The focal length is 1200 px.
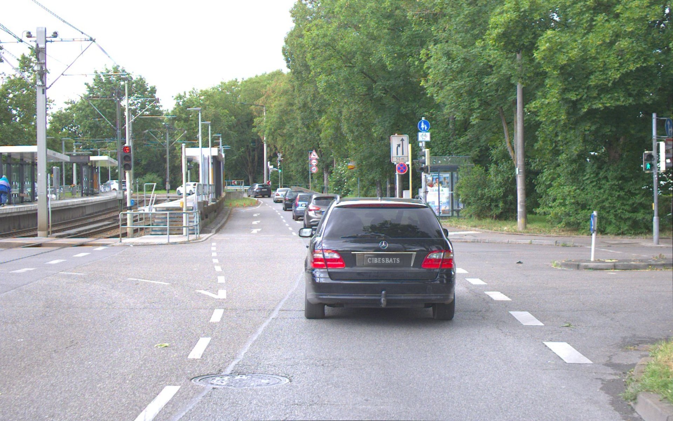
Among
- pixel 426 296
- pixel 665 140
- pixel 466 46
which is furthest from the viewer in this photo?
pixel 466 46

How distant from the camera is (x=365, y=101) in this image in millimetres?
59945

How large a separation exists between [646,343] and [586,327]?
56.1 inches

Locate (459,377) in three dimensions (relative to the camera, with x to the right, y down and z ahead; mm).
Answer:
(1084, 1474, 10414)

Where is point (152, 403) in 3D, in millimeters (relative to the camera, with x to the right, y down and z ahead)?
(-1343, 1442, 8856)

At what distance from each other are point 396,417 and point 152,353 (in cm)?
389

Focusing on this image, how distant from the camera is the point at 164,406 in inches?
346

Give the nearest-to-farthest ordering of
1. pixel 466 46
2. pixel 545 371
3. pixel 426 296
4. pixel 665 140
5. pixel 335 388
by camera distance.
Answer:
pixel 335 388, pixel 545 371, pixel 426 296, pixel 665 140, pixel 466 46

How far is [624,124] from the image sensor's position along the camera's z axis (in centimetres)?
3714

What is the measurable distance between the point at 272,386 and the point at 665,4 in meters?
29.4

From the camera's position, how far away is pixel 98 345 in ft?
39.8

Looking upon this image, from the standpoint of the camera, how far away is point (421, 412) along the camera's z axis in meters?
8.63

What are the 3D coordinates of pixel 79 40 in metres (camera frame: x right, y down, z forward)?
(-9.30, -6.00, 43.74)

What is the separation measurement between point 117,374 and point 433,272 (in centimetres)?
414

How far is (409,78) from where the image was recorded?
59424 mm

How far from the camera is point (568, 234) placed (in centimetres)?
3921

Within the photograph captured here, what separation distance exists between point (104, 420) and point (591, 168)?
3318 cm

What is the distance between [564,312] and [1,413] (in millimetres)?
9098

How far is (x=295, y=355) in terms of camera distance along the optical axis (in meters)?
11.5

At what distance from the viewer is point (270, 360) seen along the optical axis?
11.2 m

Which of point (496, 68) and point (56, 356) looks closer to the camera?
point (56, 356)

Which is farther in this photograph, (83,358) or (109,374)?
(83,358)

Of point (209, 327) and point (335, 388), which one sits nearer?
point (335, 388)
